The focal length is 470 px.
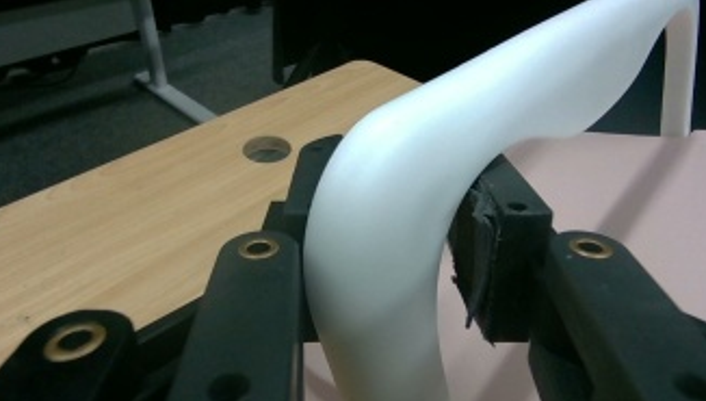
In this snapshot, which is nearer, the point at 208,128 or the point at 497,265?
the point at 497,265

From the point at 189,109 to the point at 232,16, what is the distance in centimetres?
100.9

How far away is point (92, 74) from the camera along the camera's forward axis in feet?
6.259

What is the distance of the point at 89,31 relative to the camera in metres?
1.556

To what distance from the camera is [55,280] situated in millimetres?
349

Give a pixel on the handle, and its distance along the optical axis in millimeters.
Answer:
[414,222], 85 millimeters

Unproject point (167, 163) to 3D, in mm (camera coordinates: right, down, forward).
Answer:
(-182, -36, 465)

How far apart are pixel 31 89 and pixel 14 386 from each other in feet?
7.070

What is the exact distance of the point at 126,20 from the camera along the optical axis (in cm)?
162.2

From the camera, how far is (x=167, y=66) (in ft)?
6.505

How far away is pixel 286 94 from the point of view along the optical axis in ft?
1.913

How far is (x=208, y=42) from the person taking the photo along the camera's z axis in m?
2.193

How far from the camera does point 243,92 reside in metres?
1.855

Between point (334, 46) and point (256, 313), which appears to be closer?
point (256, 313)

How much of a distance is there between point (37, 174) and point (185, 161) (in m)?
1.251

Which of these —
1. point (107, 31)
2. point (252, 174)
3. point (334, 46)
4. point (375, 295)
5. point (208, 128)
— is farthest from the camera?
point (107, 31)

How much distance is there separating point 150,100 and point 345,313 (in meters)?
1.908

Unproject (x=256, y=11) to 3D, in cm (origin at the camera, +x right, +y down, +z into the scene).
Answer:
(-51.8, -101.5, 251.2)
